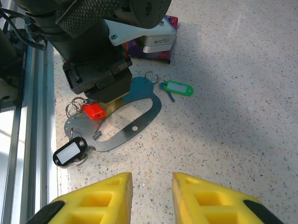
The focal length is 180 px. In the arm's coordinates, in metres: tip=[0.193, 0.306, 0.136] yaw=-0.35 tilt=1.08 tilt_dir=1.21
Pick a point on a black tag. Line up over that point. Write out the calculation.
Black tag: pixel (70, 151)
Spot straight below the gripper: (150, 214)
Offset right in the picture ≈ -0.098 m
Offset up in the picture ≈ 0.067 m
Picture right, in the arm's axes = (cos(yaw), sin(yaw)) = (cos(-0.35), sin(-0.35)) = (0.939, -0.343)
Picture up, in the arm's axes = (-sin(yaw), cos(yaw)) = (0.343, 0.939)
Move = offset right * picture right + offset up * picture up = -0.098 * (0.939, -0.343) + 0.067 * (0.343, 0.939) = (-0.069, 0.097) m
New position = tip + move = (0.193, 0.306) + (-0.069, 0.097) = (0.124, 0.403) m
Distance to move = sqrt((-0.069)^2 + 0.097^2) = 0.119 m
Lined up to begin with (within 0.02 m)? 0.119 >= 0.02, so no
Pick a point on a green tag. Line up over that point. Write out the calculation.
Green tag: pixel (176, 88)
Spot straight below the gripper: (150, 214)
Offset right in the picture ≈ 0.043 m
Offset up in the picture ≈ 0.172 m
Picture right, in the arm's axes = (cos(yaw), sin(yaw)) = (cos(-0.35), sin(-0.35)) = (0.939, -0.343)
Picture up, in the arm's axes = (-sin(yaw), cos(yaw)) = (0.343, 0.939)
Move = offset right * picture right + offset up * picture up = 0.043 * (0.939, -0.343) + 0.172 * (0.343, 0.939) = (0.099, 0.147) m
New position = tip + move = (0.193, 0.306) + (0.099, 0.147) = (0.292, 0.453) m
Distance to move = sqrt(0.099^2 + 0.147^2) = 0.177 m
Lined up to begin with (within 0.02 m)? 0.177 >= 0.02, so no
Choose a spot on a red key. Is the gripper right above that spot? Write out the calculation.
Red key: pixel (93, 111)
Spot straight below the gripper: (150, 214)
Offset right in the picture ≈ -0.077 m
Offset up in the picture ≈ 0.122 m
Picture right, in the arm's axes = (cos(yaw), sin(yaw)) = (cos(-0.35), sin(-0.35)) = (0.939, -0.343)
Picture up, in the arm's axes = (-sin(yaw), cos(yaw)) = (0.343, 0.939)
Move = offset right * picture right + offset up * picture up = -0.077 * (0.939, -0.343) + 0.122 * (0.343, 0.939) = (-0.030, 0.141) m
New position = tip + move = (0.193, 0.306) + (-0.030, 0.141) = (0.163, 0.447) m
Distance to move = sqrt((-0.030)^2 + 0.141^2) = 0.144 m
Lined up (within 0.02 m)? 0.144 >= 0.02, so no
